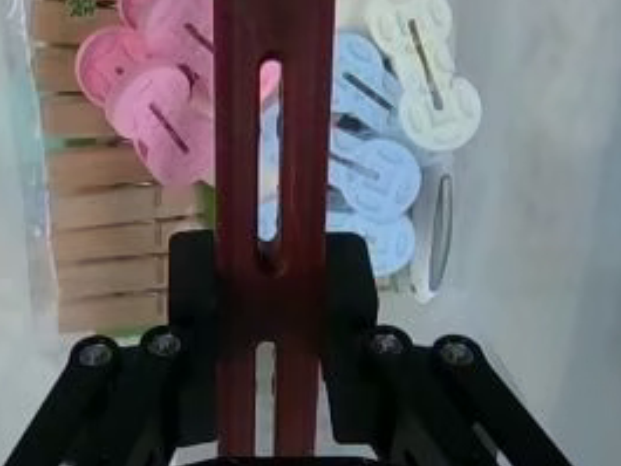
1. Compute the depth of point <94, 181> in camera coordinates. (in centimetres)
30.1 centimetres.
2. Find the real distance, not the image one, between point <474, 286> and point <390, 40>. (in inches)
4.7 inches.
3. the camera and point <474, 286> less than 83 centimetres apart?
Yes.
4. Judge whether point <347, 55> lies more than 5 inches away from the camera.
Yes.
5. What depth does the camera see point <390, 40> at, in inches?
11.6 inches.
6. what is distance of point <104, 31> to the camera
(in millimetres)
273 millimetres.
